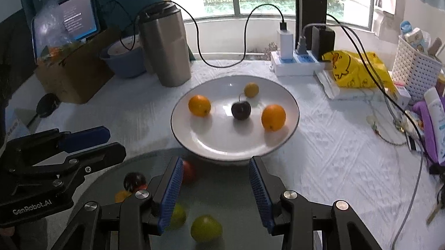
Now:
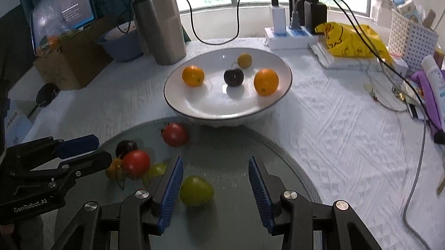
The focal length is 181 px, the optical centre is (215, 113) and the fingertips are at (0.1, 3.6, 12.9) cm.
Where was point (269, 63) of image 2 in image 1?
[276, 96]
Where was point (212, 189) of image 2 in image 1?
[221, 228]
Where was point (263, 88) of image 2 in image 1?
[270, 126]
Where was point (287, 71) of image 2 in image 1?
[293, 106]
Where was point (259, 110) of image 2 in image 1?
[267, 150]
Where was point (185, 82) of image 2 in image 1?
[191, 112]
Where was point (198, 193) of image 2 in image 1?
[207, 231]
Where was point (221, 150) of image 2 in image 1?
[228, 187]
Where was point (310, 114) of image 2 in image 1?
[314, 150]
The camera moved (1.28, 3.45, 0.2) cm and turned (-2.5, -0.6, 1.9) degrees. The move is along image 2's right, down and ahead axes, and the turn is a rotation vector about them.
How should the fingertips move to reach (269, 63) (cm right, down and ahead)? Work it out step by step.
Same point in image 1: (276, 96)
Lens distortion: too large to triangulate
Depth by eye ≈ 26.6 cm
Right of the camera ≈ 8.5 cm
Down from the camera ≈ -7.8 cm
From the fingertips = (right, down, depth) - fingertips = (8.5, -7.8, 26.6) - (0.1, 3.6, 12.9) = (8.4, -11.4, 13.7) cm
Is that point where the fingertips would close? no
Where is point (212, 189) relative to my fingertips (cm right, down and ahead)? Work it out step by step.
Same point in image 1: (221, 228)
Lens distortion: too large to triangulate
Depth by eye ≈ 14.4 cm
Right of the camera ≈ -0.2 cm
Down from the camera ≈ 6.5 cm
From the fingertips = (right, down, depth) - fingertips = (-0.2, 6.5, 14.4) - (0.1, 3.6, 12.9) = (-0.3, 2.9, 1.5) cm
Is that point where the fingertips would close? no
